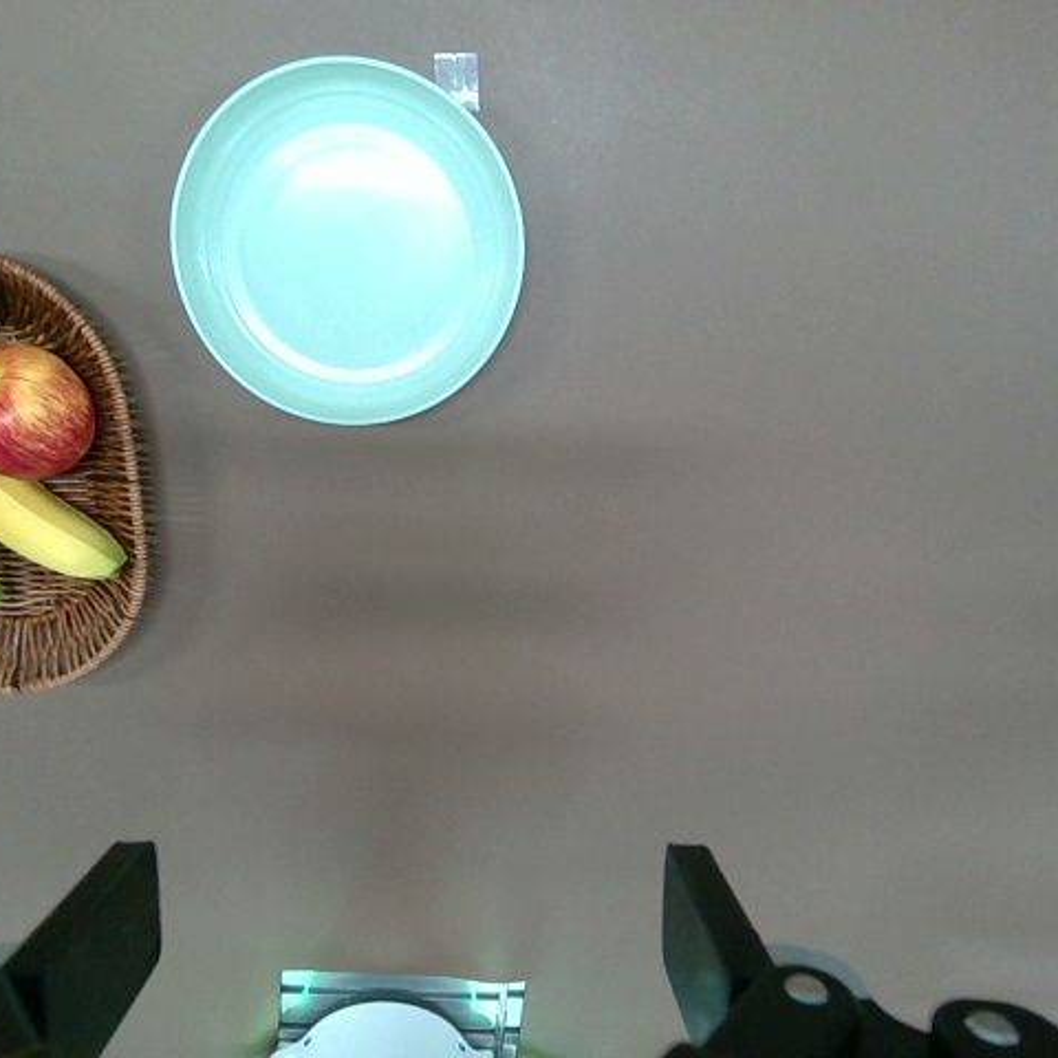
Can the hand, opened 20 inches, get around the mint-green plate? Reply YES or NO.
YES
The red-yellow apple or the wicker basket: which one is farther away from the camera?
The wicker basket
need distance the wicker basket near (56, 627) to the mint-green plate near (351, 225)
12.7 inches
From the camera, how far is the mint-green plate?
19.4 inches
